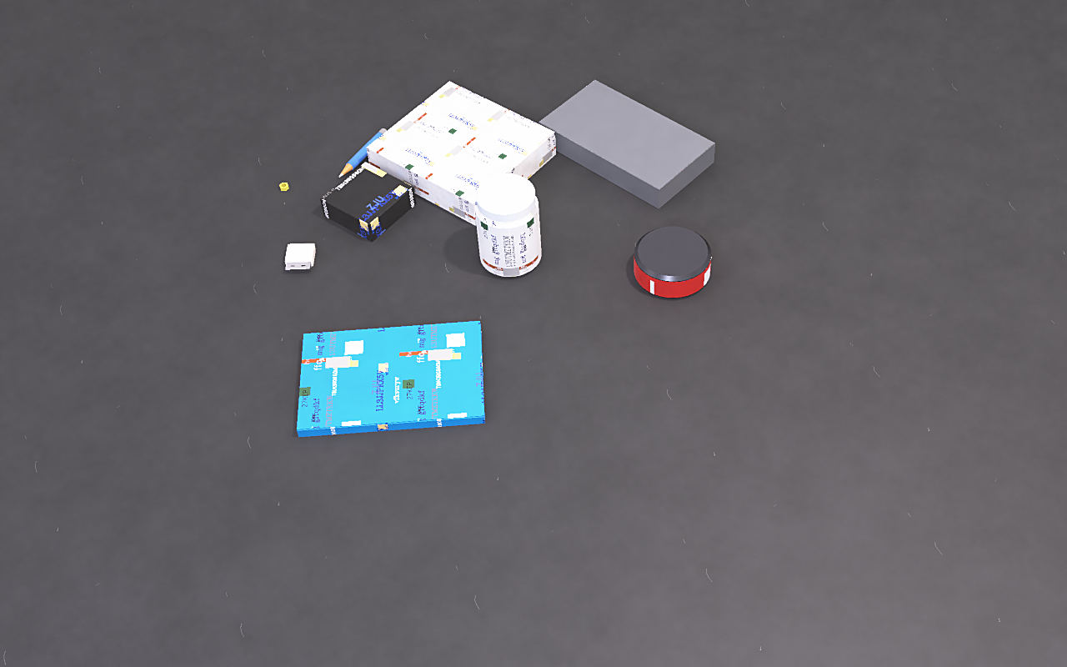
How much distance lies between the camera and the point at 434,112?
170.7 cm

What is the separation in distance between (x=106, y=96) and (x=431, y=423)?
720 millimetres

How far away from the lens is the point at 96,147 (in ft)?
5.746

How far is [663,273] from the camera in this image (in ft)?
4.961

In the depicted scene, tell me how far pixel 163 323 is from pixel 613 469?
536 mm

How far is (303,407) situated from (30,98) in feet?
2.242

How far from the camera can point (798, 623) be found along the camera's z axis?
126.4 cm

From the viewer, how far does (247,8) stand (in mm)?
1931

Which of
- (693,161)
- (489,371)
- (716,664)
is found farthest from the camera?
(693,161)

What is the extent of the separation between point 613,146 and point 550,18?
311 mm

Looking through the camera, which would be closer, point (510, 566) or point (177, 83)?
point (510, 566)

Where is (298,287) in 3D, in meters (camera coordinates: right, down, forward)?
(-0.265, -0.052, 1.573)

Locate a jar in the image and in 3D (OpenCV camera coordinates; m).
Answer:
[508, 225], at (-0.027, -0.116, 1.503)

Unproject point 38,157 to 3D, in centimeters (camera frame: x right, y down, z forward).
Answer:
(-61.9, -22.1, 174.4)

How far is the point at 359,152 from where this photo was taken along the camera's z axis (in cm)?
170.3

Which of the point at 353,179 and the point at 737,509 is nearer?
the point at 737,509

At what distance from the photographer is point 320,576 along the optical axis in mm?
1321

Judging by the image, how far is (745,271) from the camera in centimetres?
155.6

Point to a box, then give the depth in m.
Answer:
(460, 147), 1.661 m
